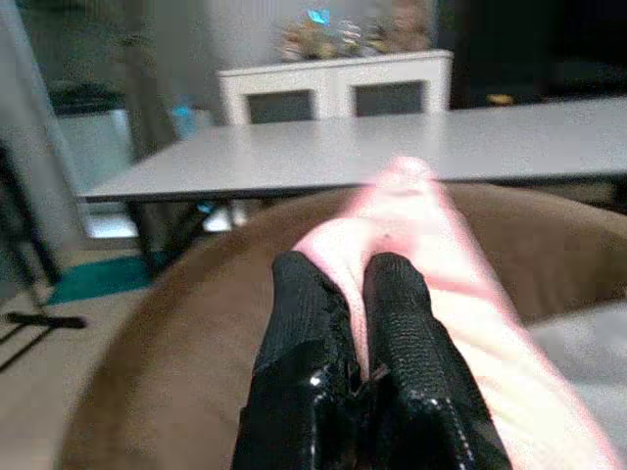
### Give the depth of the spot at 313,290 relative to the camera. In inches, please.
2.8 in.

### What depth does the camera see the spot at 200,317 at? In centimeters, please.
49.5 cm.

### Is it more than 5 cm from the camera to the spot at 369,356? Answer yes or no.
Yes.

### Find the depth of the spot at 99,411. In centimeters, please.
42.6 cm.

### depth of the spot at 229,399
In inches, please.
18.8 in.

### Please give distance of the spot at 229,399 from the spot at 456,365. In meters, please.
0.472 m.

